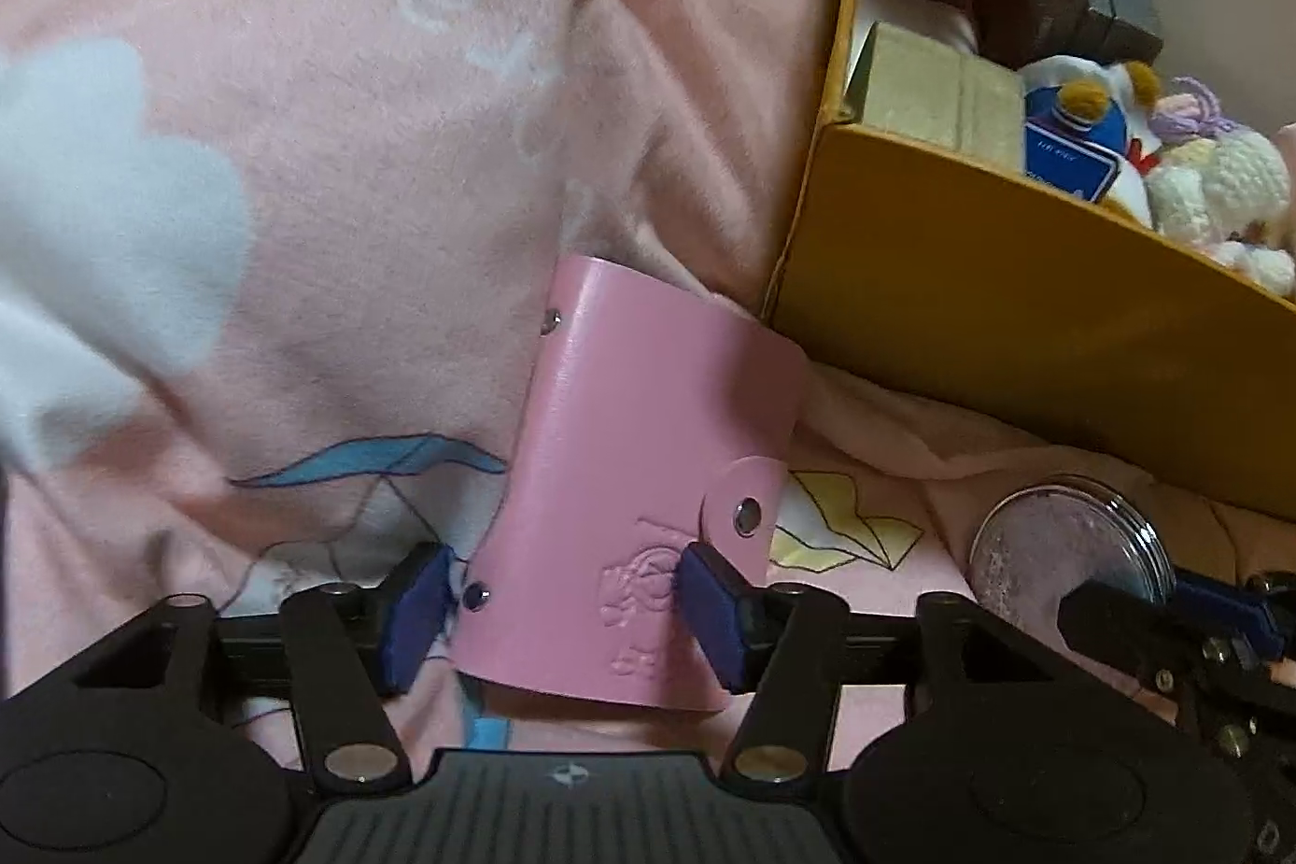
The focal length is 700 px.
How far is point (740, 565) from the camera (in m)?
0.172
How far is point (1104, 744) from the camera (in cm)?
4.8
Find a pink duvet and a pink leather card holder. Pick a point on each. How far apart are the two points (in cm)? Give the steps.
Pink duvet: at (331, 97), depth ≈ 11.1 cm
Pink leather card holder: at (640, 479), depth ≈ 16.2 cm
Gap across the image ≈ 9.4 cm
Depth gap = 16.2 − 11.1 = 5.1 cm
Distance = √(gap across the image² + depth gap²) = √(9.4² + 5.1²) = 10.7 cm
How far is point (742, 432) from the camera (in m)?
0.178
